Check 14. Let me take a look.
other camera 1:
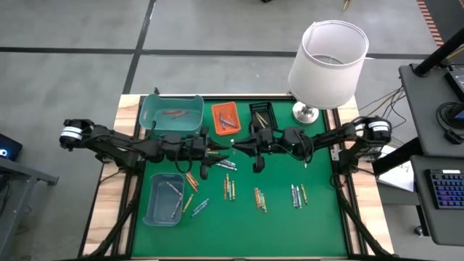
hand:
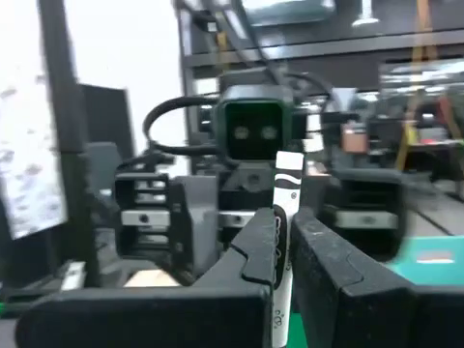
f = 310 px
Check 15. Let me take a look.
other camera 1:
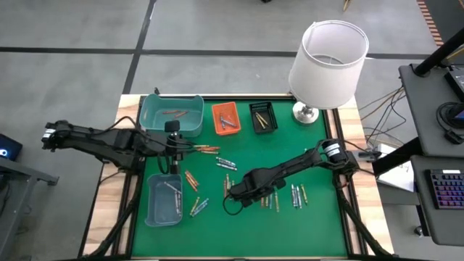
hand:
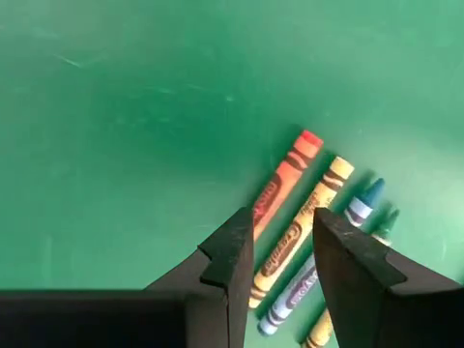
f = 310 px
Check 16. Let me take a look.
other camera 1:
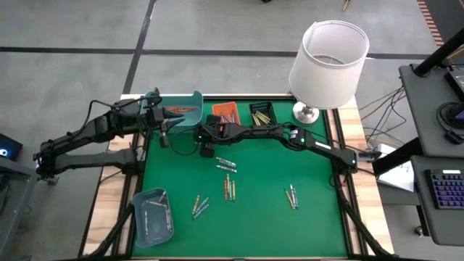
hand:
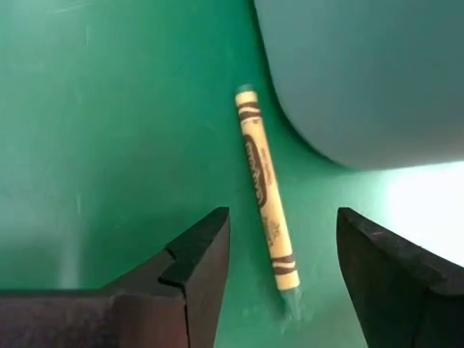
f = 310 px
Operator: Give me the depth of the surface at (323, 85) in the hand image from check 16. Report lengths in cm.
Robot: 9.8
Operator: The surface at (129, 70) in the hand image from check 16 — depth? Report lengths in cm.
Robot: 12.0
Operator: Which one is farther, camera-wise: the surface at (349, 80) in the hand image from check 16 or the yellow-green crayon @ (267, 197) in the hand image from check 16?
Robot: yellow-green crayon @ (267, 197) in the hand image from check 16
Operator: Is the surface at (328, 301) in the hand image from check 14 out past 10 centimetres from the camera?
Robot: no
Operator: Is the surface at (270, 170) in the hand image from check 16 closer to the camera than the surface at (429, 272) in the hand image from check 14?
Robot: yes
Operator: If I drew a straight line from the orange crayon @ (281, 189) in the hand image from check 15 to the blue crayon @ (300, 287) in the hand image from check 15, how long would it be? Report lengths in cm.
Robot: 5.1
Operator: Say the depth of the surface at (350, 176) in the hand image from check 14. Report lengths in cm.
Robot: 18.3
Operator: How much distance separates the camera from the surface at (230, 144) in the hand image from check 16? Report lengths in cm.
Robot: 12.6
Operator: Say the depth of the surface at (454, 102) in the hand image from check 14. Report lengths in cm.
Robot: 403.2
